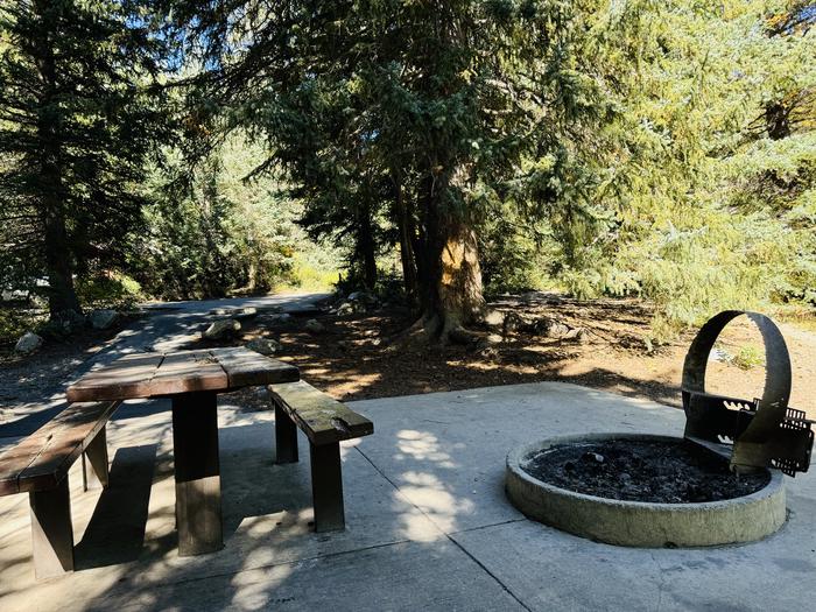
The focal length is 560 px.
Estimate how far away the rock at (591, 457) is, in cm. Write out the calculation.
Edge pixels: (581, 455), (605, 459)
Actual span ≈ 16.6 cm
Span in pixels = sqrt((605 - 581)^2 + (459 - 455)^2) = 24 px
Depth = focal length * actual span / span in pixels = 560 * 16.6 / 24 = 387.3 cm
